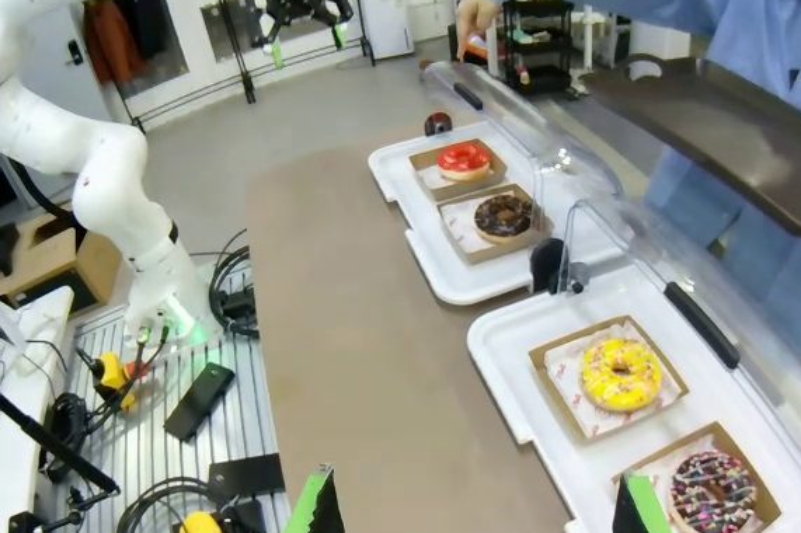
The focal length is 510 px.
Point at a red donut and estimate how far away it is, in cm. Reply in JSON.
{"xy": [463, 160], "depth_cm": 85.4}
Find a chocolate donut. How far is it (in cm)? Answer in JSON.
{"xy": [711, 488], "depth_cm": 44.1}
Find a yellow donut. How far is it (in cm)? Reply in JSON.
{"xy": [622, 373], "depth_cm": 54.7}
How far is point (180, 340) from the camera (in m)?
0.877
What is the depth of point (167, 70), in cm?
317.7
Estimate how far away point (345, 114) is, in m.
2.964
